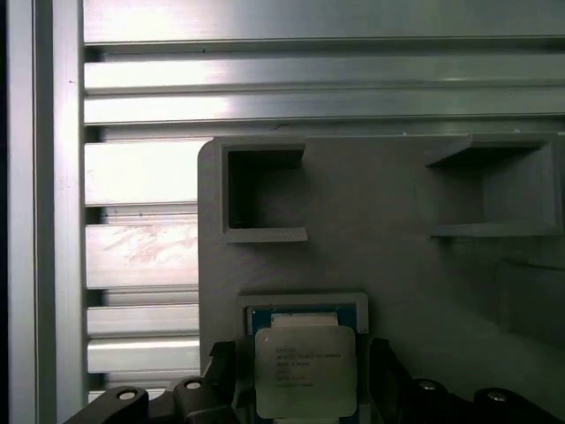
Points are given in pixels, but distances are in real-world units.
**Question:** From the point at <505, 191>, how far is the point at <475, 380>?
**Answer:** 89 mm

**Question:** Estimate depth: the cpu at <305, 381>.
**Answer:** 146 mm

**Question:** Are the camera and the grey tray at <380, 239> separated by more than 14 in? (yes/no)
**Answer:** No

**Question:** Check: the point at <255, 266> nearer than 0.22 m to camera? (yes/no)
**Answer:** Yes

